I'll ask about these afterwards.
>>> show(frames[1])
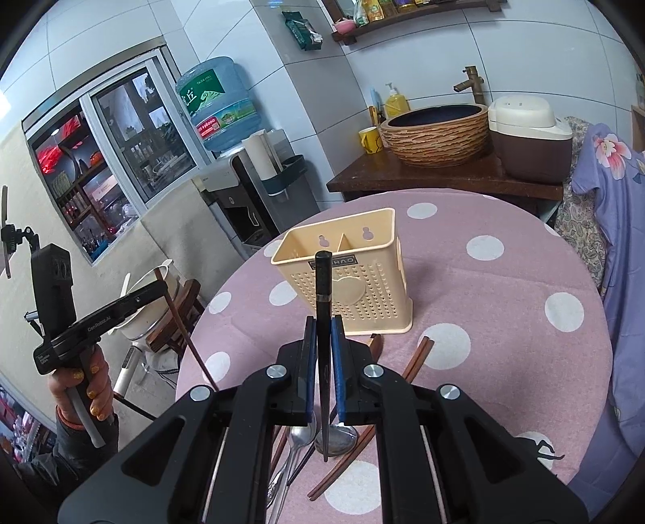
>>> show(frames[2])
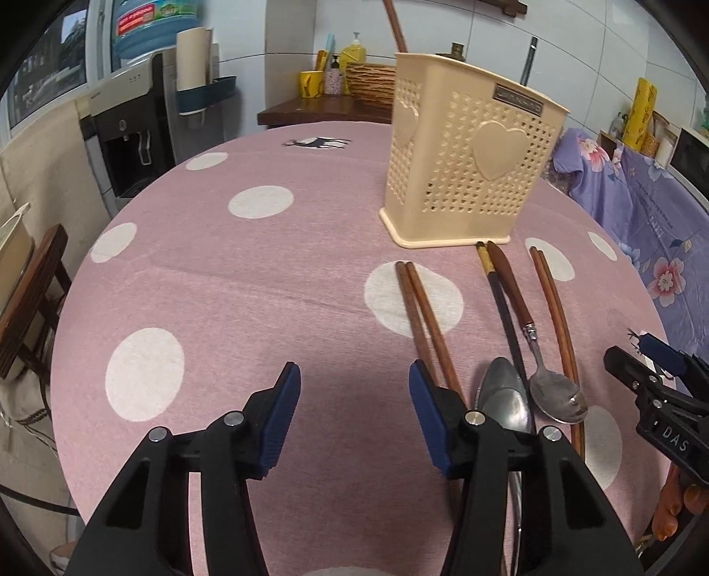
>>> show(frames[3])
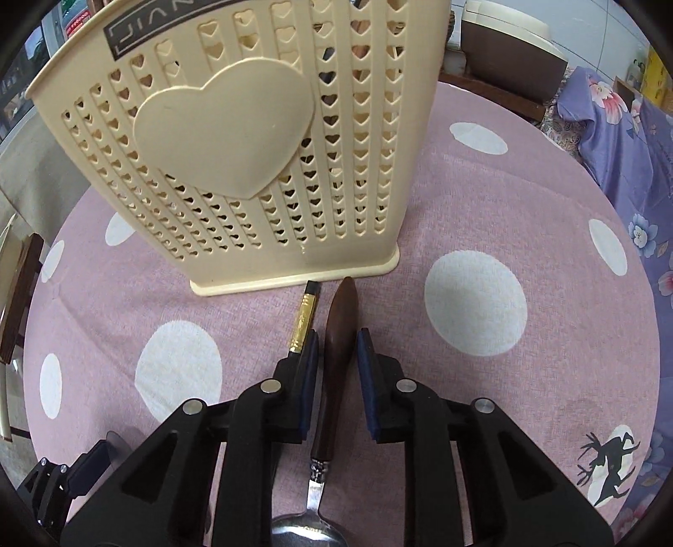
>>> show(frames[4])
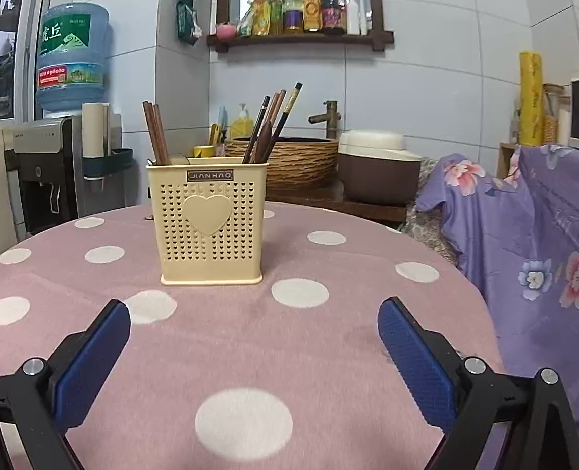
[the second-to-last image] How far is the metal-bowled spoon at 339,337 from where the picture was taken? It's 11.7 centimeters away.
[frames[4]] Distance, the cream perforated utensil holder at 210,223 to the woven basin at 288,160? ~54.2 centimeters
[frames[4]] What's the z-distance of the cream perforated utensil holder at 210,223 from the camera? I'd say 35.8 centimeters.
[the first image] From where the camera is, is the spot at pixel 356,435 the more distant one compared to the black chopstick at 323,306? Yes.
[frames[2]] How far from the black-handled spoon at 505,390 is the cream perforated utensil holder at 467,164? My estimate is 15.5 centimeters.
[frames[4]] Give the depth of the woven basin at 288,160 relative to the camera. The camera is 85.4 centimeters from the woven basin at 288,160.
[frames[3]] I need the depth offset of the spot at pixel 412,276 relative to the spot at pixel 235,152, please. 7.6 centimeters, approximately.
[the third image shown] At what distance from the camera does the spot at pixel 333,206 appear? Roughly 10.2 centimeters from the viewpoint.
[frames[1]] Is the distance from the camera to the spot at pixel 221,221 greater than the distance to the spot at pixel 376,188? Yes.
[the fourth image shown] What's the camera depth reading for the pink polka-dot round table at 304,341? Looks like 29.6 centimeters.
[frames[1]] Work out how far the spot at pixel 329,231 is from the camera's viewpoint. It's about 31.7 centimeters away.
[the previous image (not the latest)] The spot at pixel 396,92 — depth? Maybe 5.9 centimeters.
